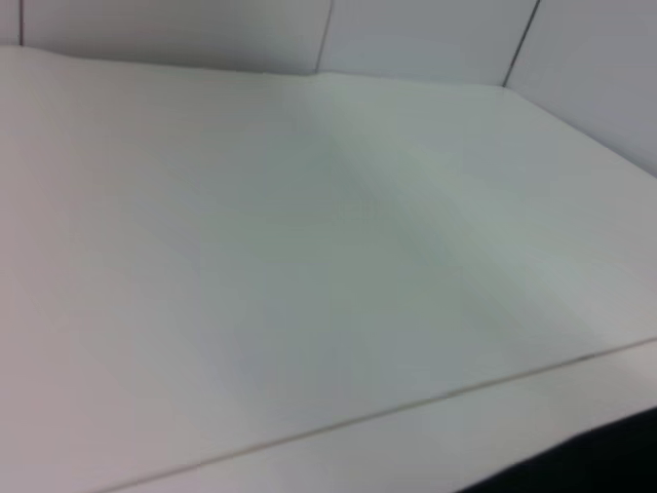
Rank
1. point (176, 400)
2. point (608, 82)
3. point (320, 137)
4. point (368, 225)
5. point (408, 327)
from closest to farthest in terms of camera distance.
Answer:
1. point (176, 400)
2. point (408, 327)
3. point (368, 225)
4. point (320, 137)
5. point (608, 82)

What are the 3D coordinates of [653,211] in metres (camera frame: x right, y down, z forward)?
(0.408, -0.048, 0.778)

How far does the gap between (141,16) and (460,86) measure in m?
0.522

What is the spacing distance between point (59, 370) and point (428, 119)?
0.635 m

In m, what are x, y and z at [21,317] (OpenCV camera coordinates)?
(-0.178, 0.040, 0.373)

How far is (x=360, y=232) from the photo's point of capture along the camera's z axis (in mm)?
552

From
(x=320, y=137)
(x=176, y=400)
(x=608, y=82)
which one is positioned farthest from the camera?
(x=608, y=82)

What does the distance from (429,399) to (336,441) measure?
7.7 cm

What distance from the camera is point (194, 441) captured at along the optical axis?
0.327 meters

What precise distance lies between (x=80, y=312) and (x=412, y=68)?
73.3 centimetres

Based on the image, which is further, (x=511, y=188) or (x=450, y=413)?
(x=511, y=188)

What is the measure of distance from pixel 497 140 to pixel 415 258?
38.5cm

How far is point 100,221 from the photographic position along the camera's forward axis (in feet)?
1.551

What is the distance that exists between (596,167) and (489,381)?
0.542m

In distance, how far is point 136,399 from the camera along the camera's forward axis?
0.342 meters

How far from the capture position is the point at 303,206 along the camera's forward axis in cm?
56.7

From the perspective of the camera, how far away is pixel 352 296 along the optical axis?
0.468 metres

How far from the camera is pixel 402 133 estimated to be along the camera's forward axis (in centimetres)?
78.7

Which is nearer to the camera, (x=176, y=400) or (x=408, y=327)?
(x=176, y=400)

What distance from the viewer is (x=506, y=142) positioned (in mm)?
853

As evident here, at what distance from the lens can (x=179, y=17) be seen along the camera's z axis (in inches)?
30.34

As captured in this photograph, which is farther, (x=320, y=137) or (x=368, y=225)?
(x=320, y=137)

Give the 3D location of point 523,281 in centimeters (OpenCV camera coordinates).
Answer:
(17.6, 2.8, 55.2)
